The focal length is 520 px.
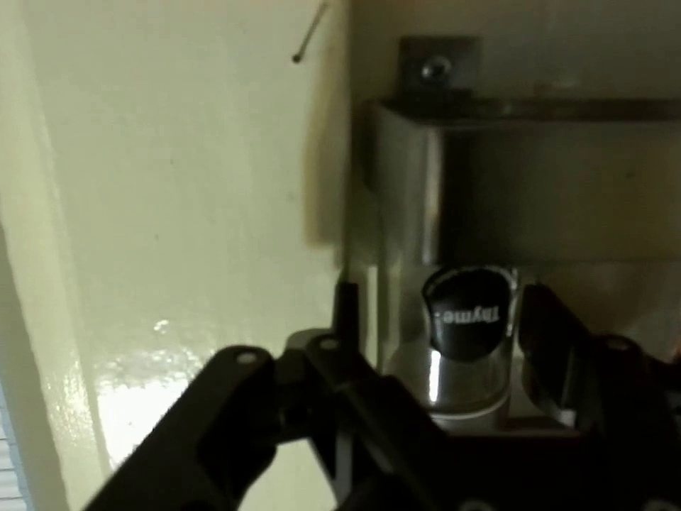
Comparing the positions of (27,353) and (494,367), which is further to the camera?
(27,353)

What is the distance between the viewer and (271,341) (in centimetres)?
16.5

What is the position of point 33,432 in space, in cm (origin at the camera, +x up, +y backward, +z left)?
(-9.8, -28.8, 17.0)

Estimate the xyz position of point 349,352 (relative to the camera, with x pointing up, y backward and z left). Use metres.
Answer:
(-0.022, -0.120, -0.002)

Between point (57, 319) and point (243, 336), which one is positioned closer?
point (243, 336)

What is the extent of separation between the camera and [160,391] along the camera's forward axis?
0.167 m

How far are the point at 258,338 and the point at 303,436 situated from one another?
5.0cm

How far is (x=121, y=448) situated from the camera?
6.76 inches

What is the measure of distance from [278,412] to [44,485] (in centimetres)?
26.0

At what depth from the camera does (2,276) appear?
256mm

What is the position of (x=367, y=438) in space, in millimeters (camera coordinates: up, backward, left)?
(-31, -89, -5)

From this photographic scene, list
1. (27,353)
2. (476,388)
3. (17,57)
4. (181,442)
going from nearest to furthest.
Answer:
(181,442)
(476,388)
(17,57)
(27,353)

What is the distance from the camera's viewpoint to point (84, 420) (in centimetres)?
29.4

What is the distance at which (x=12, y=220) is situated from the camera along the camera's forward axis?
251 mm

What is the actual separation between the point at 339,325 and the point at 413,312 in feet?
0.078

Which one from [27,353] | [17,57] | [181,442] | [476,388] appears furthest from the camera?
[27,353]

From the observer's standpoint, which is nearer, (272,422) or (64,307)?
(272,422)

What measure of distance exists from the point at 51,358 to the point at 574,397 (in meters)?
0.261

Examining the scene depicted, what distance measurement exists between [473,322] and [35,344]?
0.242m

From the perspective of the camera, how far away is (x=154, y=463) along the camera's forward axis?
86 millimetres

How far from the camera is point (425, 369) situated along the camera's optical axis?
14.9cm

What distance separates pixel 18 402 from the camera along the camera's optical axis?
277 millimetres

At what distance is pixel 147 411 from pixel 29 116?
15.1 centimetres
